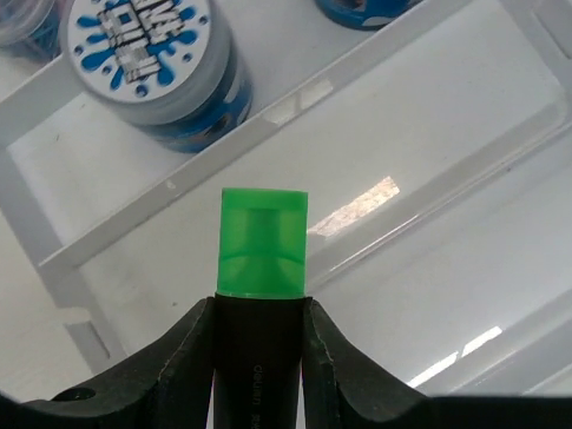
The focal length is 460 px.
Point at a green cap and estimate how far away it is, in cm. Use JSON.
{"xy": [262, 236], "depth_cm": 13.7}
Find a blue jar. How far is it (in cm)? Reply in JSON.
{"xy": [150, 47], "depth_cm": 17.6}
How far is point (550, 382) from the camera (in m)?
0.22
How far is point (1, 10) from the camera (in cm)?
20.9
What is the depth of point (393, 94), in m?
0.23
